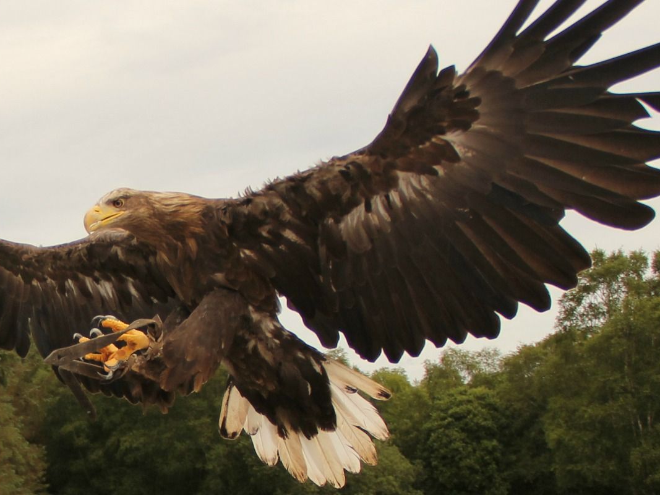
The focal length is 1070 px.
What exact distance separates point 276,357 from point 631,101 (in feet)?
5.57

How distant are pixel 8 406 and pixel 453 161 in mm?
18398

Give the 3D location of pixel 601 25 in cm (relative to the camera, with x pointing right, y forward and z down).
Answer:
(83, 330, -68)

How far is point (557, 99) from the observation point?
3.48m

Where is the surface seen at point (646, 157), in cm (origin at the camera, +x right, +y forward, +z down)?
(102, 346, -29)

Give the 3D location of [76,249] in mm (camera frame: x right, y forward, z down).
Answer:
(-1141, 4786, 10)

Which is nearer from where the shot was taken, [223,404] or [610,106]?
[610,106]

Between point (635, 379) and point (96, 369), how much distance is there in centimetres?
2590

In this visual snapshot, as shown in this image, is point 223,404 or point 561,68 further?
point 223,404

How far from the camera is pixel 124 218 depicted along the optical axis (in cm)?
404

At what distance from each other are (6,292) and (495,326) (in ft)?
8.02

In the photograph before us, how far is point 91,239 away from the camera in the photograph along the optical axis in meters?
4.76

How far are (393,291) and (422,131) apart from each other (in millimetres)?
668

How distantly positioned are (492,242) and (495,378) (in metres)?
34.5

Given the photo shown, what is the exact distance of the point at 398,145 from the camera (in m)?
3.67

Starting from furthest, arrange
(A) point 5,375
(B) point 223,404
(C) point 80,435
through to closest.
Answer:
(C) point 80,435 → (A) point 5,375 → (B) point 223,404

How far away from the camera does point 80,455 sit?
27.9 m

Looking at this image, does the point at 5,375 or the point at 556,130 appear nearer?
the point at 556,130

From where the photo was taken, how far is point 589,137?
355 centimetres

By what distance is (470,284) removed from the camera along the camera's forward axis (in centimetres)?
385

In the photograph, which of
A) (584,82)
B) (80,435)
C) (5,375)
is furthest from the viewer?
(80,435)

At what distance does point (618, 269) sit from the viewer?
28559 mm

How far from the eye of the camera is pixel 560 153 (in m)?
3.57
